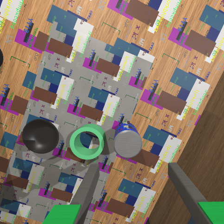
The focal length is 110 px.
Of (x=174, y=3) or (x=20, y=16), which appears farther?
(x=20, y=16)

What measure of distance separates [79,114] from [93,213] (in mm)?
369

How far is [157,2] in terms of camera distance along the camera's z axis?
337 millimetres

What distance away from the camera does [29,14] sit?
0.374 metres

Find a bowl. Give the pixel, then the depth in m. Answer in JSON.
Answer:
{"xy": [40, 136], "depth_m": 0.407}

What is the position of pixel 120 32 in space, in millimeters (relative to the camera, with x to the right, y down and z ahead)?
(27, -253, 356)

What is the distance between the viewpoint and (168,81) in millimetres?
358

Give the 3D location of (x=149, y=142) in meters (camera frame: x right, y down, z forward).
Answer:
(0.133, 0.110, 0.384)

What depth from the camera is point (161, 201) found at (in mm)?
1374

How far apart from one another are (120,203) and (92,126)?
0.310 meters

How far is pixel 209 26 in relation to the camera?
1.082 feet

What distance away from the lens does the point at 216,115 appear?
121.1 cm

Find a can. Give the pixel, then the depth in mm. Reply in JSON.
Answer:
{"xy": [126, 140], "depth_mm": 276}

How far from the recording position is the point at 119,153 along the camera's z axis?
0.923 feet

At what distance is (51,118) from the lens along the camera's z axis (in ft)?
1.318

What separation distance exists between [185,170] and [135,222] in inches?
49.26

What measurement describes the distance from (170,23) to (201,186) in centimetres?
184.6
